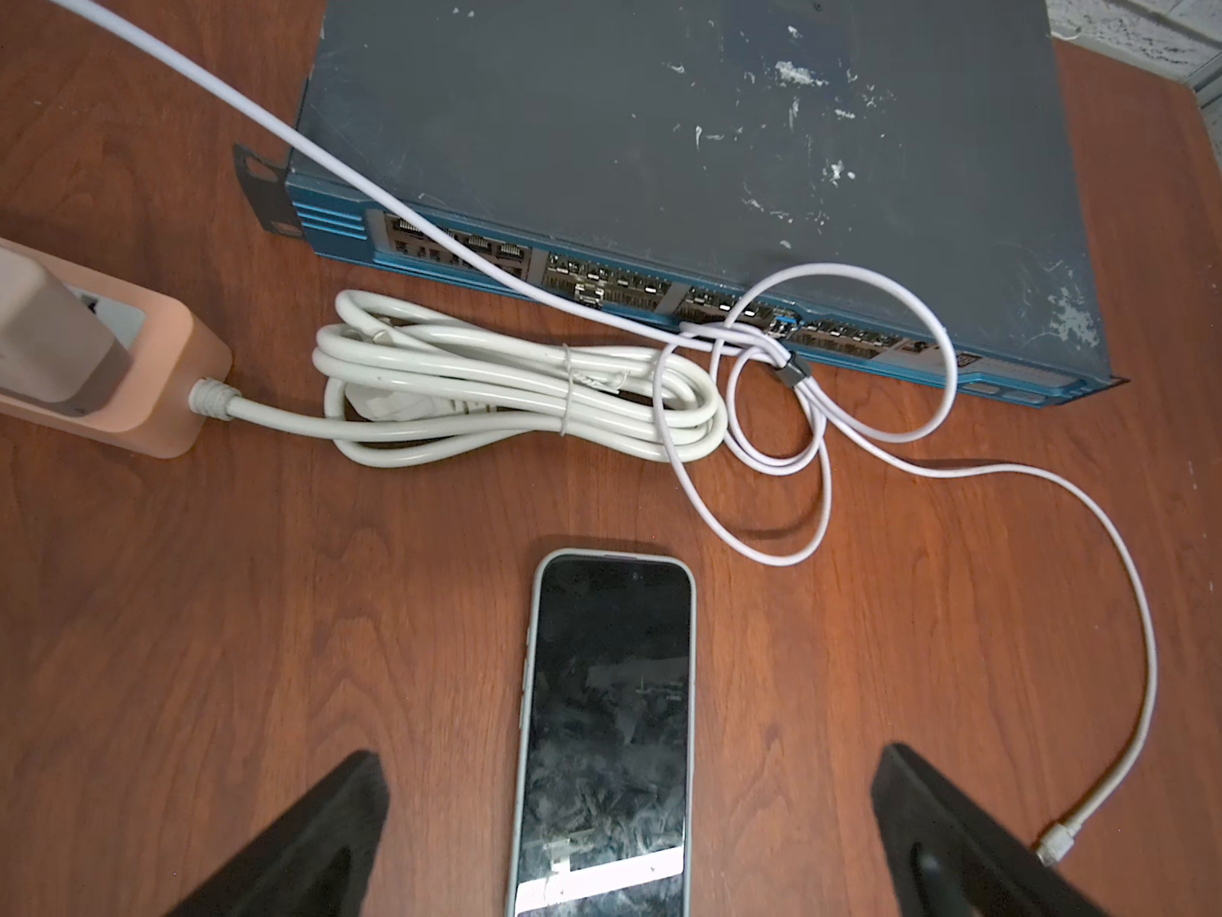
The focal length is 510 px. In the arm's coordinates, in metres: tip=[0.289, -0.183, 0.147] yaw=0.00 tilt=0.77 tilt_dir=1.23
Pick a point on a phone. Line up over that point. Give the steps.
Phone: pixel (602, 804)
Going straight down, the gripper lands at: (541, 683)
Error right in the image ~ 0.027 m
Error up in the image ~ -0.045 m
Image right, in the arm's axes = (cos(yaw), sin(yaw)) = (cos(0.00), sin(0.00)) = (1.000, 0.000)
Image up, in the arm's axes = (-sin(yaw), cos(yaw)) = (0.000, 1.000)
Move = error right * image right + error up * image up = 0.027 * (1.000, 0.000) + (-0.045) * (0.000, 1.000) = (0.027, -0.045) m
New position = tip + move = (0.289, -0.183) + (0.027, -0.045) = (0.316, -0.228) m
Distance to move = sqrt(0.027**2 + (-0.045)**2) = 0.052 m
Lined up before moving (within 0.02 m)? 0.052 >= 0.02, so no
